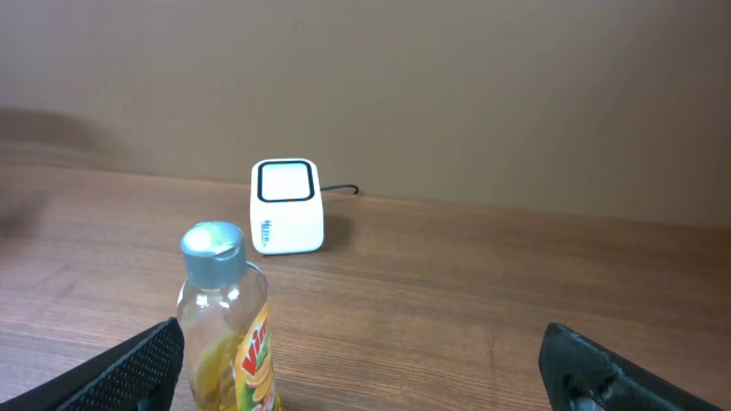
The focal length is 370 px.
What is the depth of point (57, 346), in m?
0.33
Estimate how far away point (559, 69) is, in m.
0.51
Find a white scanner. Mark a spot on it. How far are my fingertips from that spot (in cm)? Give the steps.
Where the fingertips would meet: at (361, 340), depth ≈ 9.5 cm
White scanner: at (288, 217), depth ≈ 45.3 cm
Ahead = object depth − fingertip depth = 45.3 − 9.5 = 35.8 cm
Right of the fingertips ≈ -8.9 cm
Down from the fingertips ≈ -1.9 cm
Straight-line distance = √(ahead² + right² + down²) = √(35.8² + (-8.9)² + (-1.9)²) = 36.9 cm
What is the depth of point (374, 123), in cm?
59.2
